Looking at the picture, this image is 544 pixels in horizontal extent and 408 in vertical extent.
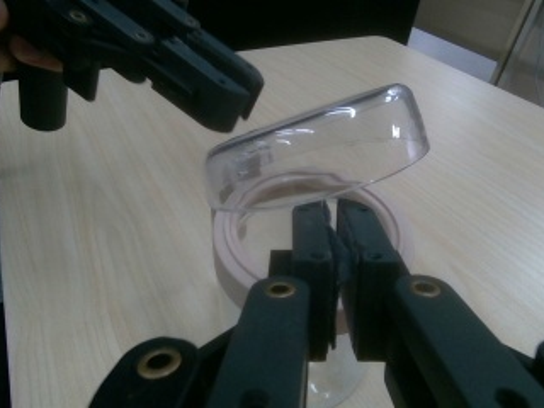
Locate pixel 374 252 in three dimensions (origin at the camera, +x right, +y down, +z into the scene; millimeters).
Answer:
(22, 10, 76)

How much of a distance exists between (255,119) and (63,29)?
0.266 metres

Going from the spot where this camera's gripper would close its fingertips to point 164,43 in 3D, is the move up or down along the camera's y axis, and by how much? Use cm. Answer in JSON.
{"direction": "up", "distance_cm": 7.3}

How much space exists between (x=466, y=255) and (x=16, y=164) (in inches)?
14.69

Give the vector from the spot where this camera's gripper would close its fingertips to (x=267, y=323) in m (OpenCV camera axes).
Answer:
(-0.017, 0.013, -0.052)

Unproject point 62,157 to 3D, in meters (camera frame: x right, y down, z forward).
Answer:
(-0.185, -0.041, 0.338)

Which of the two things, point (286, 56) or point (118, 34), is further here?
point (286, 56)

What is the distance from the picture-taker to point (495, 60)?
1394 millimetres

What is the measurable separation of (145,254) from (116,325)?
0.177 ft

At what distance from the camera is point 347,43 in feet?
2.031

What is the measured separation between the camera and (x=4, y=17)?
0.500 feet

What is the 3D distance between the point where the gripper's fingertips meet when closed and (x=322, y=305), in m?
0.040

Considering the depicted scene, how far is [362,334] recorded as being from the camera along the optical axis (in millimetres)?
76

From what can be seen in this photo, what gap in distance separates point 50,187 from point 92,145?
0.213 ft

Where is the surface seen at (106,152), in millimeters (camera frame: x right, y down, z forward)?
(-150, -47, 347)

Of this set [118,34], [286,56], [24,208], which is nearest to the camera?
[118,34]

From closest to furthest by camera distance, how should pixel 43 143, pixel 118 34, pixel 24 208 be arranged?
pixel 118 34, pixel 24 208, pixel 43 143

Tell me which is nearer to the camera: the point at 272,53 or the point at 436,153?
the point at 436,153

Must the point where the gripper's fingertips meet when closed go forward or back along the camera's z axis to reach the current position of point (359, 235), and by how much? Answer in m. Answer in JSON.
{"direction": "back", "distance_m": 0.029}

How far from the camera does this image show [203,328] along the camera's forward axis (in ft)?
0.698

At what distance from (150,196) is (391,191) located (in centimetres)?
20.1

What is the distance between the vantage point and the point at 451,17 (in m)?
1.472

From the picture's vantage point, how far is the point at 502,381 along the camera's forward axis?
0.047 metres

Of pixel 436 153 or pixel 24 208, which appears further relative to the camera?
pixel 436 153

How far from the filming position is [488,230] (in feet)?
0.916

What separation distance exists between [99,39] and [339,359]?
0.188 m

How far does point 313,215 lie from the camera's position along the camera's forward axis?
0.095m
